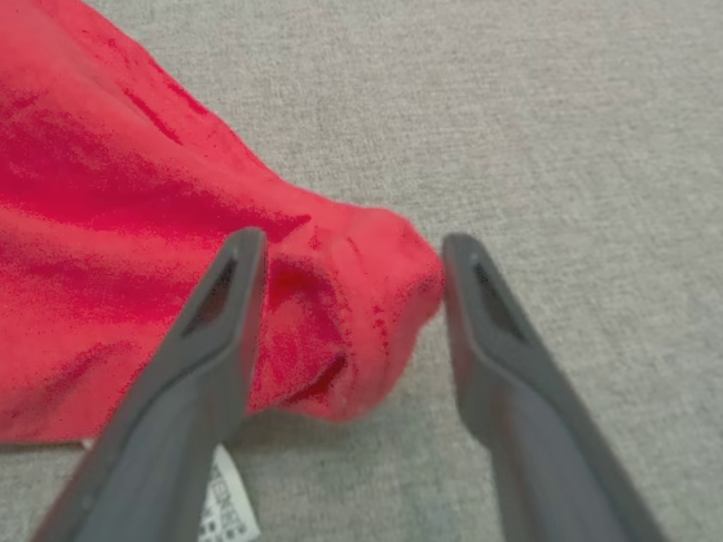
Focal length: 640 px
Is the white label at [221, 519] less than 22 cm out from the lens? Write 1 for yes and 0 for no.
1

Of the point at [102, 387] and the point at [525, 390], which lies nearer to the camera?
point at [525, 390]

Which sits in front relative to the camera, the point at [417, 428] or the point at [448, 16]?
point at [417, 428]

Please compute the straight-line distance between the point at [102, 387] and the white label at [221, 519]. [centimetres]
3.5

